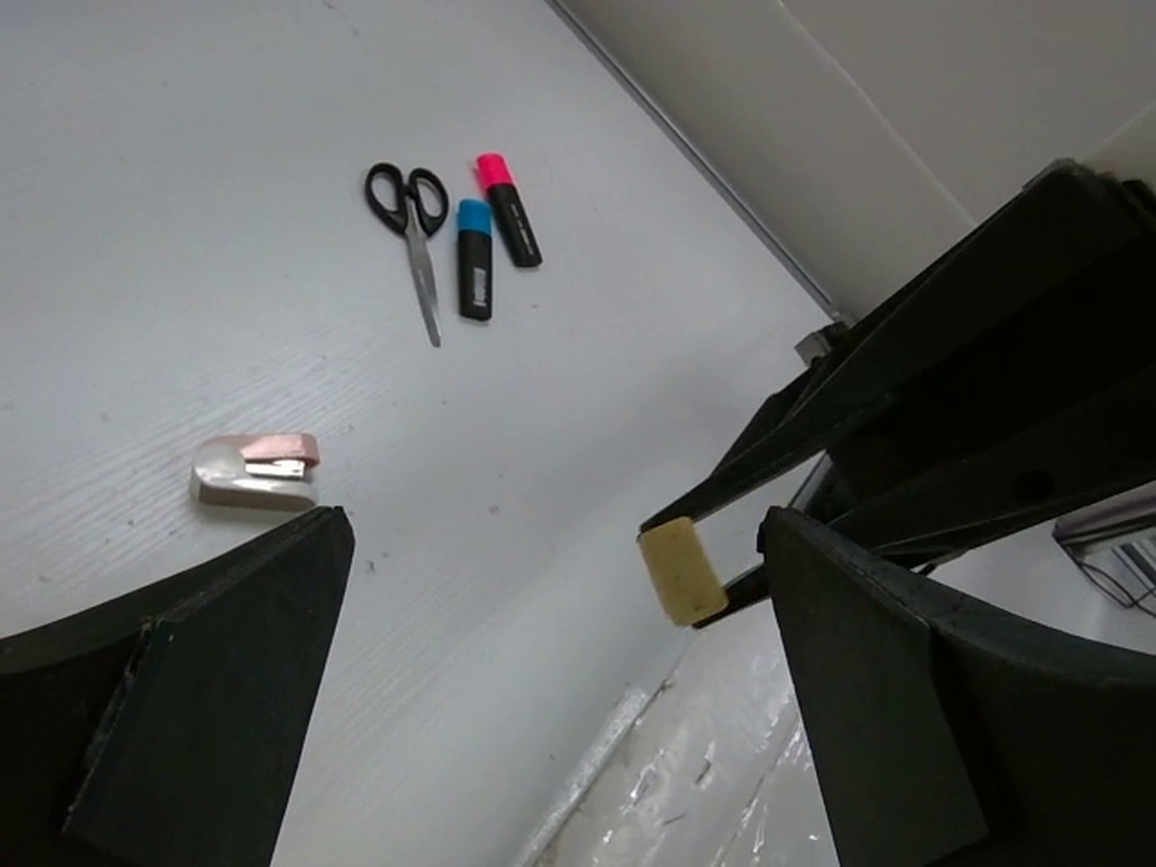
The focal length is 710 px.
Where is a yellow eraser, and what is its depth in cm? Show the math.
Pixel: (689, 587)
Opposite edges: (659, 526), (703, 619)
Size in the image = sqrt((703 - 659)^2 + (619 - 526)^2) = 103 px
Actual size ≈ 2.2 cm
Depth = focal length * actual size / size in the image = 710 * 2.2 / 103 = 15.2 cm
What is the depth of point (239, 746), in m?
0.103
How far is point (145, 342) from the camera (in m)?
0.398
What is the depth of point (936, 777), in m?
0.078
